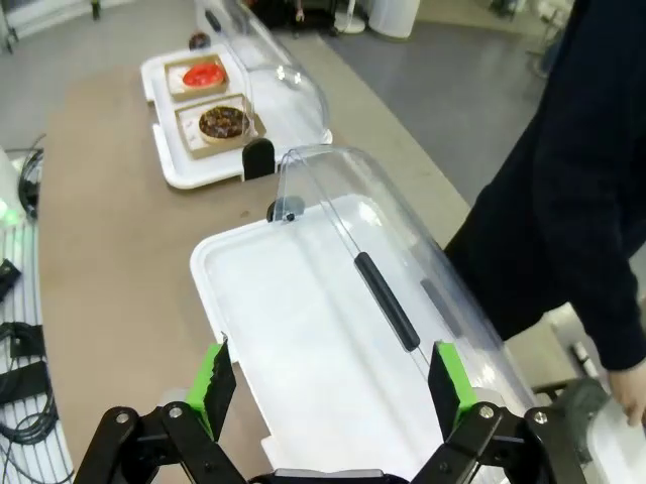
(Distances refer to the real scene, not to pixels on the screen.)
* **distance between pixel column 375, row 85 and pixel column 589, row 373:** 7 feet
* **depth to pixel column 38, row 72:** 7 feet
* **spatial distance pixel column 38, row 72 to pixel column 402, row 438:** 11 feet
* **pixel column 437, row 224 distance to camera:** 6 feet
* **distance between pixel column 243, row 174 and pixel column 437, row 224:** 5 feet
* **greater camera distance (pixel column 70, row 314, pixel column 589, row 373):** pixel column 589, row 373
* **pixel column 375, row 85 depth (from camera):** 8 feet
